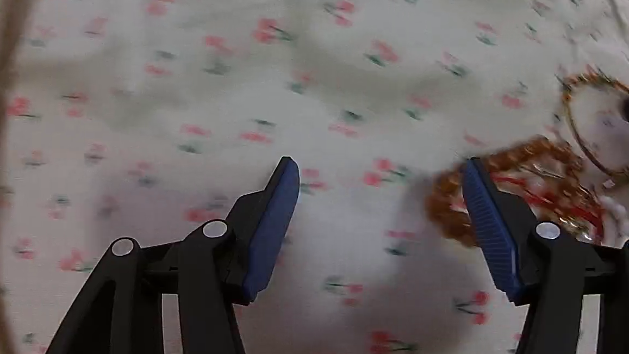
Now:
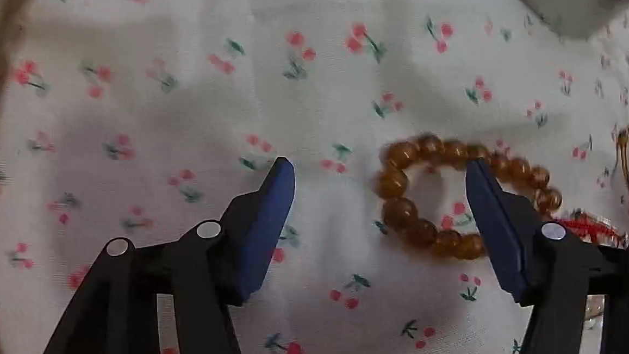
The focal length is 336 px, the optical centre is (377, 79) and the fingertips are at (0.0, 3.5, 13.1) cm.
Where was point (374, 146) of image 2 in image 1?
[292, 117]
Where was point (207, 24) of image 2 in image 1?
[147, 43]
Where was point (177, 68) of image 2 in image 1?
[128, 82]
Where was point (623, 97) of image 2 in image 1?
[569, 37]
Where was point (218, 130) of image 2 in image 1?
[162, 126]
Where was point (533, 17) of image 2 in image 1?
out of view
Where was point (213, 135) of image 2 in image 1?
[159, 130]
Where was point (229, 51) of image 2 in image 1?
[164, 61]
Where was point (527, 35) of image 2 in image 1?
out of view
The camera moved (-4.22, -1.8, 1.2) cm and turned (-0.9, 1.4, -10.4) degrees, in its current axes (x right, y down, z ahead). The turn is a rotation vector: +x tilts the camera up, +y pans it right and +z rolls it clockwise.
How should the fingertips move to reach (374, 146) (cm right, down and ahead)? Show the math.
Match in image 1: (292, 117)
Lens distortion: small
Without the rotation = (292, 117) rotated by (0.9, -1.4, 10.4) degrees = (278, 95)
Parallax in x = 278 - 374 = -96 px
Pixels from centre = 278 - 377 = -99 px
Depth = (focal length · move right - pixels from centre · move ahead) / parallax = (336 · (-4.22) - (-99) · 1.2) / (-96) = (-1417.92 - (-118.8)) / (-96) = -1299.12 / (-96) = 13.5 cm
Right of the camera = (x - centre x) · depth / focal length = (374 - 377) · 13.5 / 336 = -0.1 cm
Down from the camera = (y - centre y) · depth / focal length = (146 - 79) · 13.5 / 336 = 2.7 cm
Offset = (right, down, depth) - fingertips = (-0.1, 2.7, 13.5) - (0.0, 3.5, 13.1) = (-0.1, -0.8, 0.4) cm
Between the fingers? maybe
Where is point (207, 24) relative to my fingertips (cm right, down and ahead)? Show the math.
Match in image 1: (147, 43)
Lens distortion: too large to triangulate
Depth by eye ≈ 11.9 cm
Right of the camera ≈ -6.7 cm
Down from the camera ≈ -2.2 cm
Offset = (right, down, depth) - fingertips = (-6.7, -2.2, 11.9) - (0.0, 3.5, 13.1) = (-6.7, -5.7, -1.2) cm
Between the fingers? no
